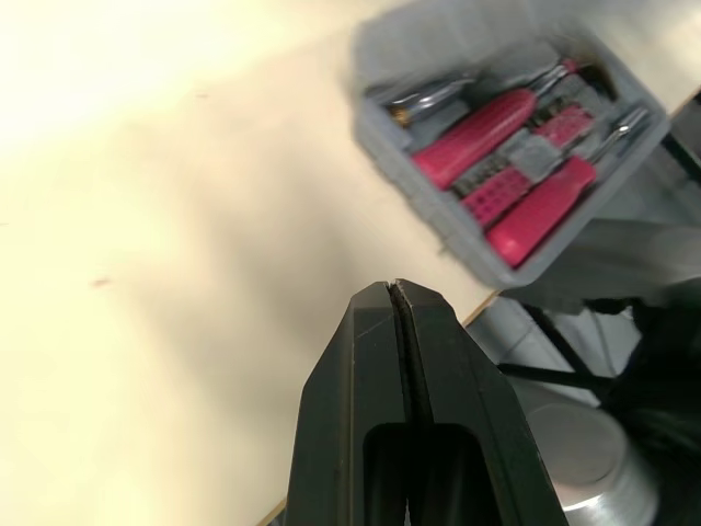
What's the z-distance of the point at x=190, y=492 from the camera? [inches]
Maybe 5.5 inches.
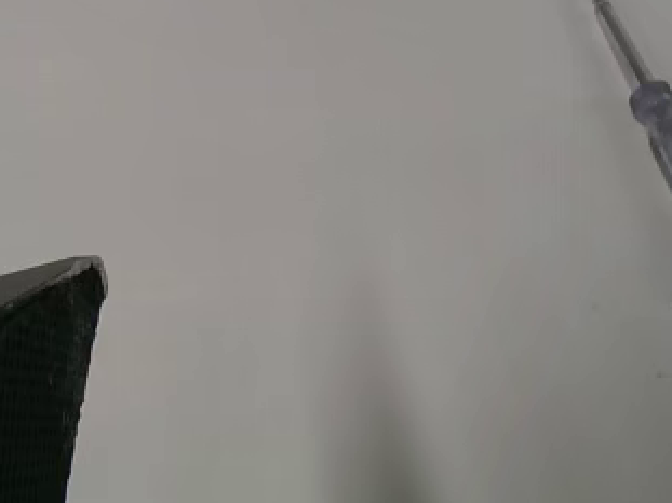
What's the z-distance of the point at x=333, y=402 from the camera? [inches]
Maybe 7.7 inches.
